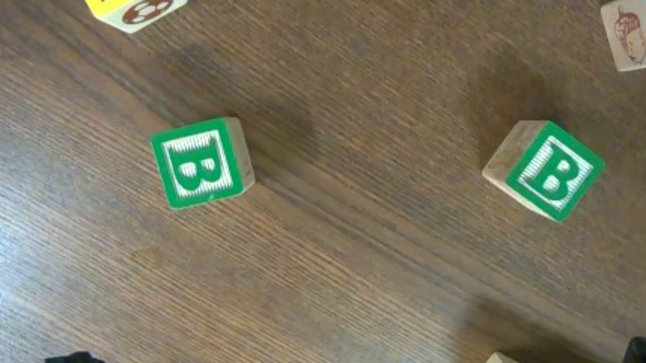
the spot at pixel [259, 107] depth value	8.6 inches
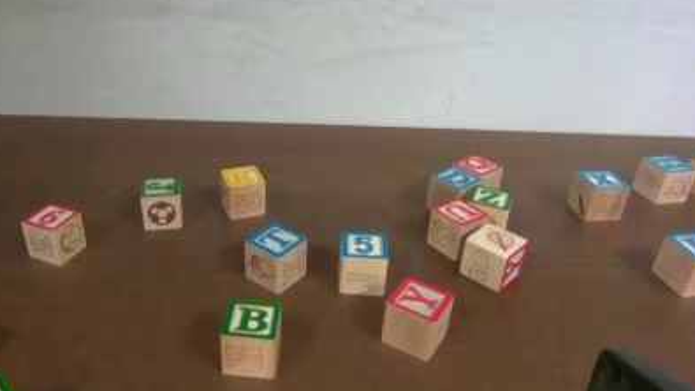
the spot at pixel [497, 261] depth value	15.3 inches
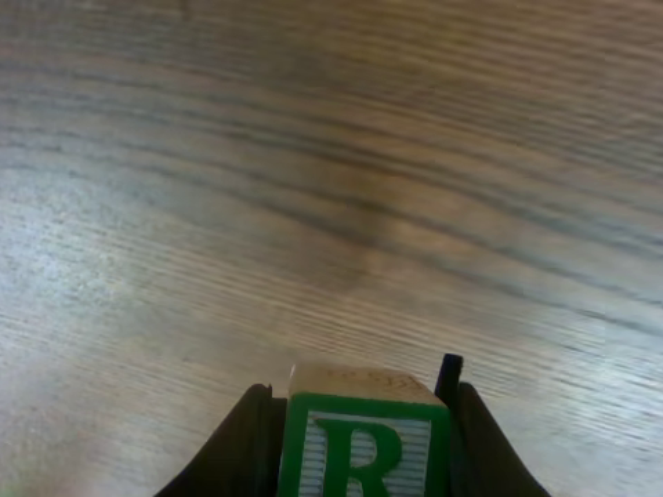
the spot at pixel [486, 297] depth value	4.9 inches
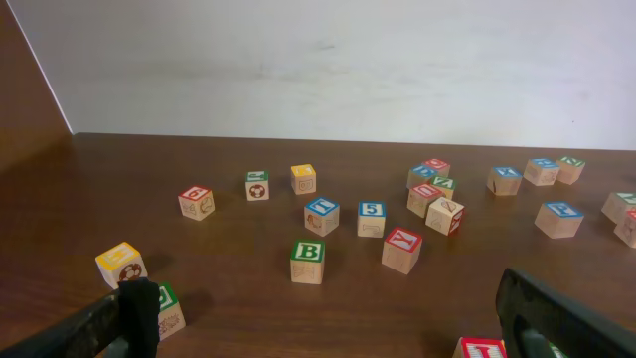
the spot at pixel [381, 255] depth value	13.9 inches
